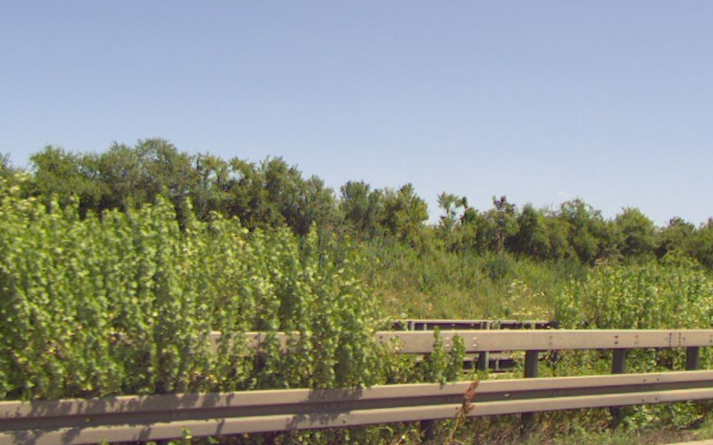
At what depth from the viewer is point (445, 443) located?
290 inches

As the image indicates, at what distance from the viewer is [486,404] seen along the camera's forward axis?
7.66m

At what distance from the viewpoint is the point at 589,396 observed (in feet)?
28.0

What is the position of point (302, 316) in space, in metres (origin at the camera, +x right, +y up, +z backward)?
(-0.43, -0.70, -6.52)

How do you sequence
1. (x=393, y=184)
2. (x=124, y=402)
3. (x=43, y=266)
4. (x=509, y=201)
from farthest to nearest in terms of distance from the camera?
(x=509, y=201) → (x=393, y=184) → (x=124, y=402) → (x=43, y=266)

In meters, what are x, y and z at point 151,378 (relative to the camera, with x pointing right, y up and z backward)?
(-1.51, -1.10, -6.04)

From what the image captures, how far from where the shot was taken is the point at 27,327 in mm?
5158

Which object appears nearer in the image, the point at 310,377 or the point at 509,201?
the point at 310,377

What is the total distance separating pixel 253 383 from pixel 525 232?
4276 centimetres

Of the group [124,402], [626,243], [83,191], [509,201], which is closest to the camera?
[124,402]

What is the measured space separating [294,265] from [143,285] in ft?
4.37

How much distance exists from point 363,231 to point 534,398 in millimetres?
33507

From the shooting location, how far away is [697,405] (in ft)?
34.3

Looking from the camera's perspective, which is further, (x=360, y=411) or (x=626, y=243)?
(x=626, y=243)

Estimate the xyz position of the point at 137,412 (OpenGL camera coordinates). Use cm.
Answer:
(-152, -127, -567)

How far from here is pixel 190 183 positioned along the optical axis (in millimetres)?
35007

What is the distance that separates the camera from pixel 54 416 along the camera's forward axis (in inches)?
211

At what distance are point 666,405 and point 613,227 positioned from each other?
44.2 meters

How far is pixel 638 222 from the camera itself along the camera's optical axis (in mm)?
52854

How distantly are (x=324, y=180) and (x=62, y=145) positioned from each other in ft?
38.7

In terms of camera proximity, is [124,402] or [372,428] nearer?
[124,402]

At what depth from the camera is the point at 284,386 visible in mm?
6383

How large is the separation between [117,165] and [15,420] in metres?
28.5
